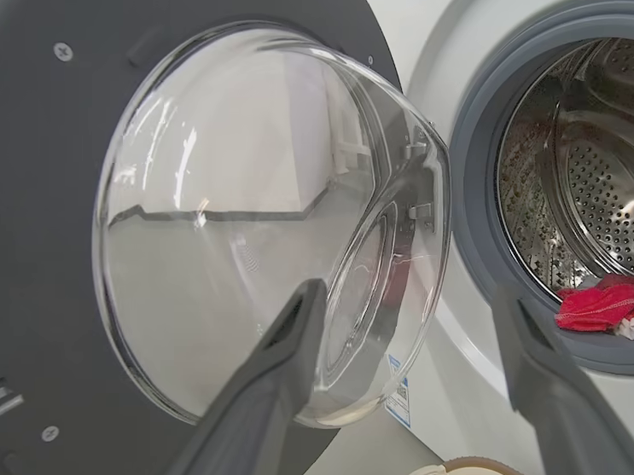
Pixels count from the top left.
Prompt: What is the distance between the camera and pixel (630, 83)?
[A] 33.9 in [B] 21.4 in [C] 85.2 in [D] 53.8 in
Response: [B] 21.4 in

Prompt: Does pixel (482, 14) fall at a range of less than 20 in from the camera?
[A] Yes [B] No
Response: [A] Yes

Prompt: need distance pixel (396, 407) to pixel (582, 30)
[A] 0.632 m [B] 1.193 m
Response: [A] 0.632 m

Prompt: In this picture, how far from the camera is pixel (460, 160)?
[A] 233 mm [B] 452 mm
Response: [B] 452 mm

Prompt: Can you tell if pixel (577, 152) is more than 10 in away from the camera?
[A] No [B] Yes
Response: [B] Yes

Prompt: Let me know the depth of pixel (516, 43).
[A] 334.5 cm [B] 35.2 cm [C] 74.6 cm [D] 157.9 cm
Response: [B] 35.2 cm

